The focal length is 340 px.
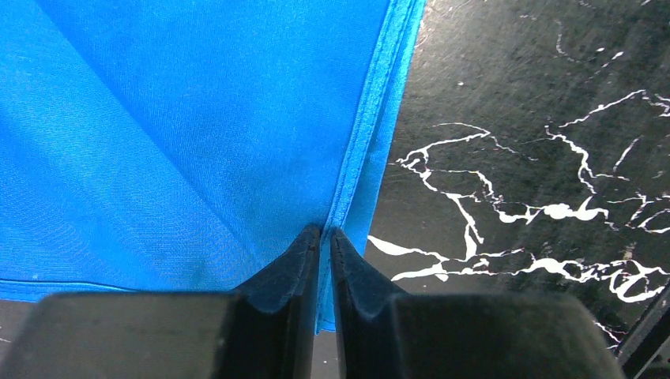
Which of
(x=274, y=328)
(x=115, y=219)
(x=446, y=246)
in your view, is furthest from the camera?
(x=446, y=246)

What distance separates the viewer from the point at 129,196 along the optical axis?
147 millimetres

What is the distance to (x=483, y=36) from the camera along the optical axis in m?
0.132

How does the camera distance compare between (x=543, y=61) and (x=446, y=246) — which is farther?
(x=446, y=246)

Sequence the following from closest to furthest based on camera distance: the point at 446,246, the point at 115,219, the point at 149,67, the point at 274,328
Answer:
the point at 274,328
the point at 149,67
the point at 115,219
the point at 446,246

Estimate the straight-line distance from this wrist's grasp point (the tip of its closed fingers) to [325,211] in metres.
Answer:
0.010

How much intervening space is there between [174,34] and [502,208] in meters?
0.162

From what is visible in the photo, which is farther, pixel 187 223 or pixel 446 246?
pixel 446 246

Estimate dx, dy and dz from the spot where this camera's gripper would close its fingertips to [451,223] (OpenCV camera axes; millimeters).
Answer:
(63, -2, 19)

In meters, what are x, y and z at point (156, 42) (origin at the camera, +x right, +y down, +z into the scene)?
(-0.063, -0.055, 0.122)

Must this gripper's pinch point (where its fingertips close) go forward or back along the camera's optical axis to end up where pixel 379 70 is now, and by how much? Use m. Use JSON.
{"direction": "back", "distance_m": 0.021}

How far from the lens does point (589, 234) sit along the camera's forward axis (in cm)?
17.8

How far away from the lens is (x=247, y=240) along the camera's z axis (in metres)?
0.157

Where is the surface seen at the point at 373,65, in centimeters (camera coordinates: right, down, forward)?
(1.7, -4.7, 12.7)

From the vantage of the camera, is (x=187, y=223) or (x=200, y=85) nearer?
(x=200, y=85)

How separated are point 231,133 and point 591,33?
0.491 ft

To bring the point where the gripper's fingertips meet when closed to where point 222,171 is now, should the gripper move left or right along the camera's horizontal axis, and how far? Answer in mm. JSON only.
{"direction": "left", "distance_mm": 42}

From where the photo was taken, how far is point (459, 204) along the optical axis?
0.164 meters

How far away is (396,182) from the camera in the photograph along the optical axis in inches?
6.17

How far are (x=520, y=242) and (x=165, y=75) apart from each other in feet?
0.598

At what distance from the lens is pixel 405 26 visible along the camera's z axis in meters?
0.124

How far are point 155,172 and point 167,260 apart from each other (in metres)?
0.045

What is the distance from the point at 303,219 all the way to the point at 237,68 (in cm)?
6.8

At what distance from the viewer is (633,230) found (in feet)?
0.586

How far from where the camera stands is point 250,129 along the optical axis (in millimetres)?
137

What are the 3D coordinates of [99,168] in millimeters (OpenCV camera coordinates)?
(-96, -10, 141)

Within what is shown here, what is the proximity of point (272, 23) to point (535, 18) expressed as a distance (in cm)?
10.1
